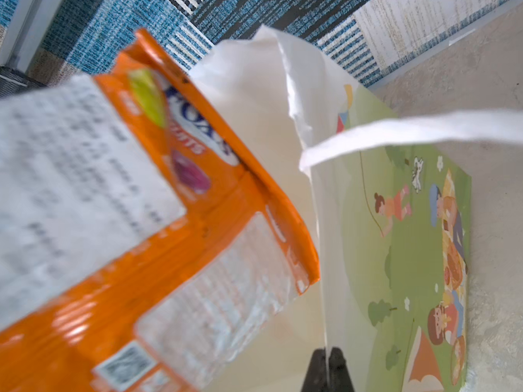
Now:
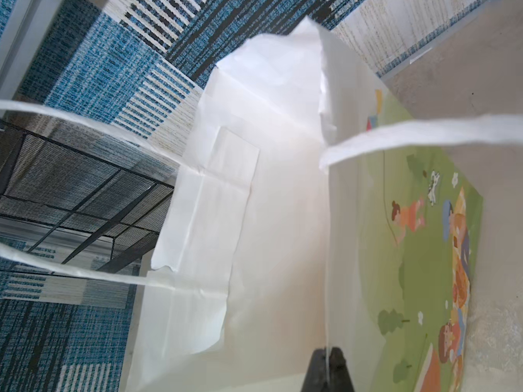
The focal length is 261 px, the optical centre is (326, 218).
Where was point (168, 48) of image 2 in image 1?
[194, 10]
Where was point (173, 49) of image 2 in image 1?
[199, 11]
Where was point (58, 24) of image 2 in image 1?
out of view
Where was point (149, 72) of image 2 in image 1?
[172, 34]
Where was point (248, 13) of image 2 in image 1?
out of view
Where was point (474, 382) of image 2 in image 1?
[489, 387]
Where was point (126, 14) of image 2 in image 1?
out of view
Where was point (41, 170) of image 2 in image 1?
hidden
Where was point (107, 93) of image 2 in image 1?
hidden
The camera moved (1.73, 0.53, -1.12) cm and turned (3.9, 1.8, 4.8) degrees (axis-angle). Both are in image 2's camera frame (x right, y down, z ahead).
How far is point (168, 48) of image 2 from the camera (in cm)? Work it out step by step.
In image 1: (194, 10)
Lens distortion: small, but non-square pixels can throw off triangulation
Depth by eye ≈ 41.4 cm
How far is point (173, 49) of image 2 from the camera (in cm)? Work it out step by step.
In image 1: (199, 11)
Lens distortion: small, but non-square pixels can throw off triangulation
Depth by eye ≈ 41.6 cm
